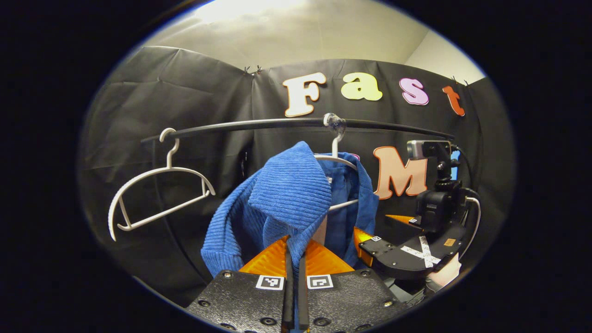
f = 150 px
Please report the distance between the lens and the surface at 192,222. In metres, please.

around 0.490 m

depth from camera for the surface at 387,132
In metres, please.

around 0.589 m

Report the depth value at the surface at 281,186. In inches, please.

around 4.7 in

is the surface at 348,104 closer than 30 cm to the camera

no

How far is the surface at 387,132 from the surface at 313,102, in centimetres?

around 42.9 cm

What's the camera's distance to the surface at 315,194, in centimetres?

around 11.4 cm

